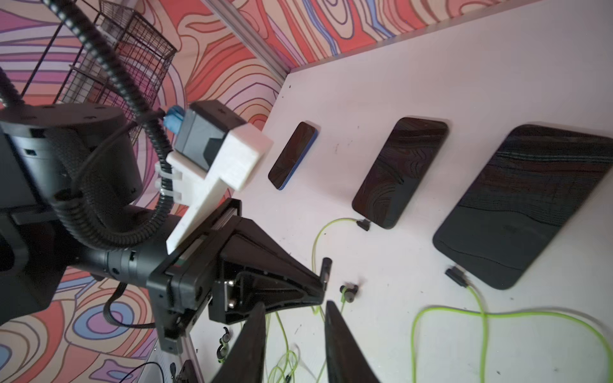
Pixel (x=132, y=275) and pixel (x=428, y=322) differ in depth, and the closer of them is pixel (x=132, y=275).
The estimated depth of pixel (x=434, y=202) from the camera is 10 inches.
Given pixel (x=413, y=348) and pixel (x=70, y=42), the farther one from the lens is pixel (x=70, y=42).
